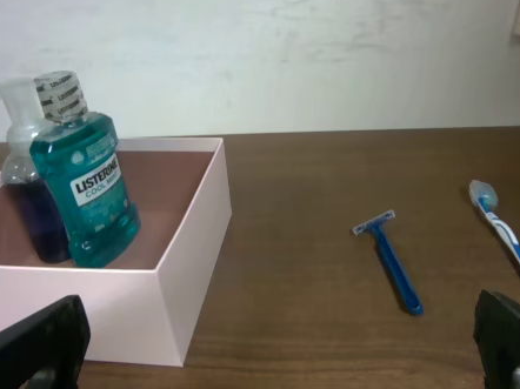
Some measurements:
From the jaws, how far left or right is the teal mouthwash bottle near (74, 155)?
Left by 15.7 cm.
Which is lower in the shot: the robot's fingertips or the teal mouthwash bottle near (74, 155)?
The robot's fingertips.
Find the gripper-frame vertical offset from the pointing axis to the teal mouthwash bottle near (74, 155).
Down by 4.0 cm.
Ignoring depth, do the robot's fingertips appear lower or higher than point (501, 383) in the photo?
Higher.
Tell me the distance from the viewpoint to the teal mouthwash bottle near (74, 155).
30.2 cm.
